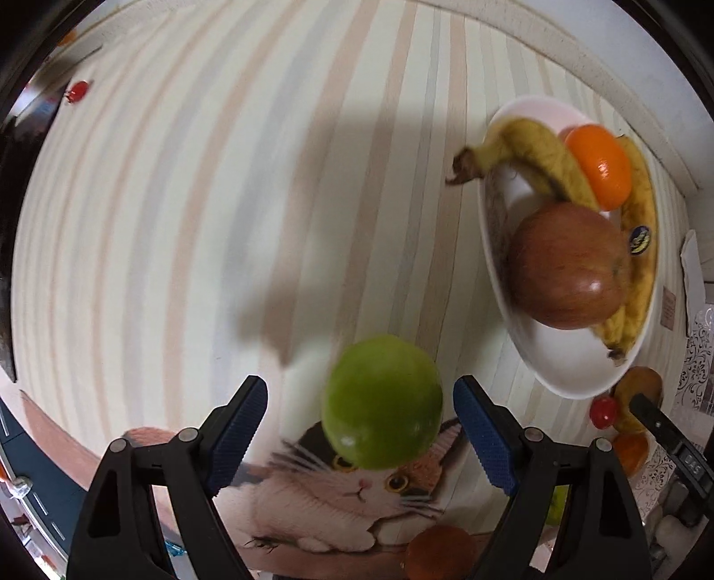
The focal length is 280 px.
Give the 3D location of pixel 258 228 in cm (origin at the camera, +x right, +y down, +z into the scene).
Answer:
(-5.2, -3.9, 13.2)

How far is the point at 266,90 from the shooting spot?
0.126 meters

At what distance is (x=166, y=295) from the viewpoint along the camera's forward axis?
0.130 m

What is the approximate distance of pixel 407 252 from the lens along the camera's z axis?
0.139 m

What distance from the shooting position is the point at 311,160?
0.434 feet

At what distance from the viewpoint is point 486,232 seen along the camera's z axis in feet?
0.362

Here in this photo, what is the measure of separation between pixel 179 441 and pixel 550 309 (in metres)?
0.147

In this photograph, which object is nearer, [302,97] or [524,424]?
[302,97]

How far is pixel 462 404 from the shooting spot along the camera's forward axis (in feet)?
0.332

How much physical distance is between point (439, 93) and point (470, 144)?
43 millimetres

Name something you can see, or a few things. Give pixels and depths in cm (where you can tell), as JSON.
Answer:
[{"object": "brownish fruit", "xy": [440, 553]}, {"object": "cherry tomato", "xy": [603, 413]}, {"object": "green apple", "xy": [384, 402], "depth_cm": 9.4}]

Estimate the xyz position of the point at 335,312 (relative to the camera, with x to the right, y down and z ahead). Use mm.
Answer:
(-12, 5, 138)

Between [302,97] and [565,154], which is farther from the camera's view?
[302,97]

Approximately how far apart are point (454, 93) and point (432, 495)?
0.275m

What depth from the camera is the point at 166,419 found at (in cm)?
13.3

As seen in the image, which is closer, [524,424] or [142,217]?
[142,217]

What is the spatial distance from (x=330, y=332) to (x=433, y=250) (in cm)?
6.9

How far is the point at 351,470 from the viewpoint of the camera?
14.4 cm
